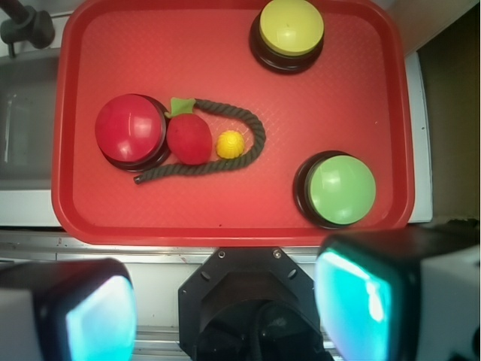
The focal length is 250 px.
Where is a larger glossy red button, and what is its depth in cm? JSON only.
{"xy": [129, 129], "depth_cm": 24.5}
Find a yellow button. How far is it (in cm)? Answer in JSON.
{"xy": [291, 26], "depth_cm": 25.6}
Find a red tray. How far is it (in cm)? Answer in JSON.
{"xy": [225, 214], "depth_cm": 28.1}
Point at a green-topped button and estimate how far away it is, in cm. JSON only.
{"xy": [342, 189], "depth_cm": 24.8}
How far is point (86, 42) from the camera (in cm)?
29.0
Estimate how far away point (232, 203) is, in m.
0.282
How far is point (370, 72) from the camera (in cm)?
29.4
